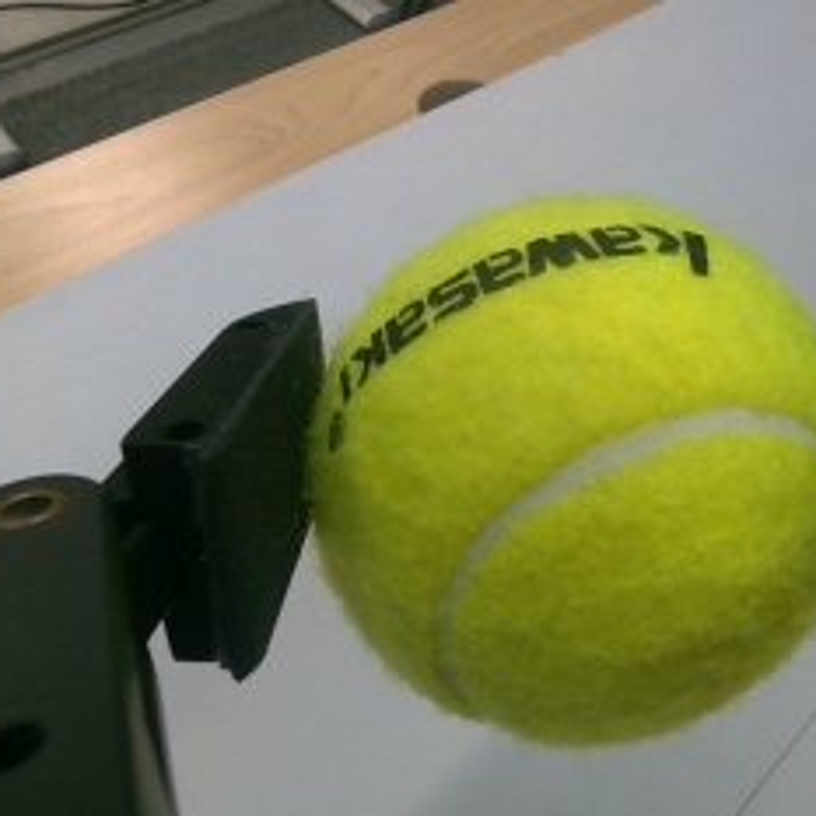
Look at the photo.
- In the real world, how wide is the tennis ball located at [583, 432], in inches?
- Approx. 2.6 in.
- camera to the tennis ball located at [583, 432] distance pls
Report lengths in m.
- Approx. 0.077 m.
